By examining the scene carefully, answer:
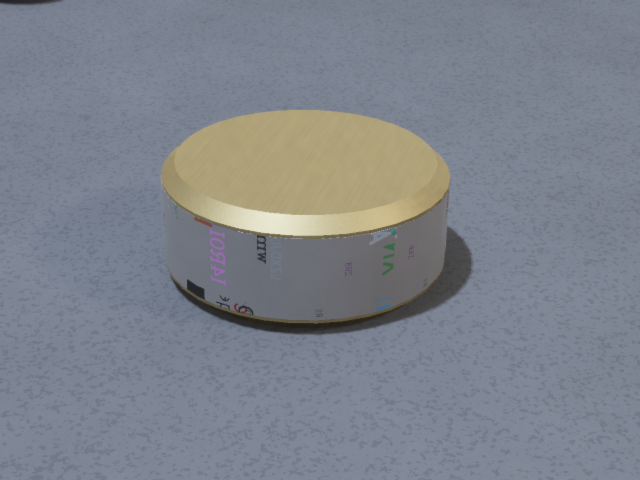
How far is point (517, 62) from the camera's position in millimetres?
535

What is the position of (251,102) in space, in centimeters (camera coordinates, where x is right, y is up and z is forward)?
(-2.8, 5.6, 48.5)

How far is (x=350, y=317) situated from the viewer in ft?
1.07

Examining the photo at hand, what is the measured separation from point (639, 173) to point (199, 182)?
0.583 ft

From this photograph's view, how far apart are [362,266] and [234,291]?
1.42 inches

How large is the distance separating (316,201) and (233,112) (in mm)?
162

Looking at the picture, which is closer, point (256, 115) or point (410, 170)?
point (410, 170)

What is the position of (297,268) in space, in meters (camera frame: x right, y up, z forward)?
(-0.006, -0.008, 0.317)

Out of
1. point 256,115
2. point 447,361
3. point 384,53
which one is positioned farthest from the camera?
point 384,53

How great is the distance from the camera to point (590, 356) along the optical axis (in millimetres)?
320

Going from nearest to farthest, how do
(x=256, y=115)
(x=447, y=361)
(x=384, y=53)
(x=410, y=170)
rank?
(x=447, y=361)
(x=410, y=170)
(x=256, y=115)
(x=384, y=53)

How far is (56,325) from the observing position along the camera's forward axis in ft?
1.08

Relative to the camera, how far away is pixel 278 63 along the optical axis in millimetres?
529

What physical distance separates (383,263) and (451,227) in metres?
0.07

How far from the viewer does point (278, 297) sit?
12.66 inches

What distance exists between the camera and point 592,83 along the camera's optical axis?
1.680 ft

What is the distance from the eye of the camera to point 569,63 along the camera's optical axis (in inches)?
21.08

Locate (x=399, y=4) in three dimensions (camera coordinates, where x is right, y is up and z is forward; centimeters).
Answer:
(4.1, 12.2, 61.4)

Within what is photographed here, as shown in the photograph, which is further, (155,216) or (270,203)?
(155,216)

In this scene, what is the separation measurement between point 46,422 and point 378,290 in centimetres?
9.6

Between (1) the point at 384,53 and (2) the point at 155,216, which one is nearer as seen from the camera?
(2) the point at 155,216

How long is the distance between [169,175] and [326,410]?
0.287 ft

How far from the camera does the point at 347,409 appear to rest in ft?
0.97
